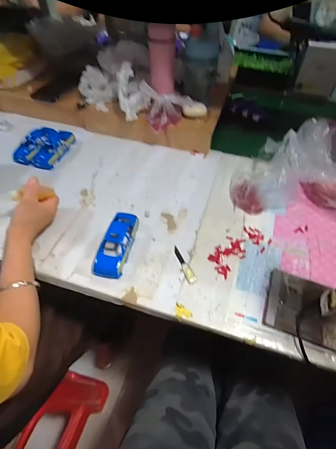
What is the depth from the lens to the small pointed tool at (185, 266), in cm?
45.2
